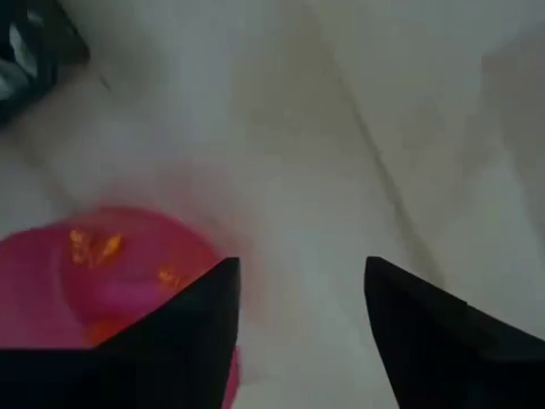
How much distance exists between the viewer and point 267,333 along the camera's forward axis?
191 mm

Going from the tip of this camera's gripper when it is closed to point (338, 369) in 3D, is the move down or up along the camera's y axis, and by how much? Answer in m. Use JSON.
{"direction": "down", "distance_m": 0.069}

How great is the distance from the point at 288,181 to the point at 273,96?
3.6cm

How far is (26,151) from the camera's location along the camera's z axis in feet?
0.544

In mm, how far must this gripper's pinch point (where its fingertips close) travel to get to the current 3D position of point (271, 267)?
70

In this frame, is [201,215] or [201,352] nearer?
[201,352]

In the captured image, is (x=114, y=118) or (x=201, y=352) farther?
(x=114, y=118)

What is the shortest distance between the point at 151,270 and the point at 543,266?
177 mm

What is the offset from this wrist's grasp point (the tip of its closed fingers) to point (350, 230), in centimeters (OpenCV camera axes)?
(2.6, -0.8, 5.8)

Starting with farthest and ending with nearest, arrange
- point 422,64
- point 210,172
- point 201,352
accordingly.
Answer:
1. point 210,172
2. point 422,64
3. point 201,352

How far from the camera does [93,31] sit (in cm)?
14.5

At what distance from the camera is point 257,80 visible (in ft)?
0.482

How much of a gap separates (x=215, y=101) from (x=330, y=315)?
0.116m

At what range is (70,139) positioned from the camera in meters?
0.162

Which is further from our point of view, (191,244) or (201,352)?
(191,244)

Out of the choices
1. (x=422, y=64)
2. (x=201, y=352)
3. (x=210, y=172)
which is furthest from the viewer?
(x=210, y=172)

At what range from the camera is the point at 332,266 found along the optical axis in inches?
6.86

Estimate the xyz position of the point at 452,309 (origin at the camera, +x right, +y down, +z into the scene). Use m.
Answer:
(0.035, 0.020, 0.071)

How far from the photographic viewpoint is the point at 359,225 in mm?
166

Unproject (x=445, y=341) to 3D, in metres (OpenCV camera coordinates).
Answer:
(0.031, 0.024, 0.065)

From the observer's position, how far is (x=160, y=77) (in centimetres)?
15.0

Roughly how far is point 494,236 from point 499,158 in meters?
0.036

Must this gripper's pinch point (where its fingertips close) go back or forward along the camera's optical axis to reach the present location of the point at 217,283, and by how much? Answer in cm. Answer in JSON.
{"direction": "back", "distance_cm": 2.6}

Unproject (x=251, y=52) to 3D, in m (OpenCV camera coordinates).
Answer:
(-0.008, -0.059, 0.143)

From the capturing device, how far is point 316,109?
14.9cm

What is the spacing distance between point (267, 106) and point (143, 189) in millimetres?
68

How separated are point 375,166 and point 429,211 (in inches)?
1.26
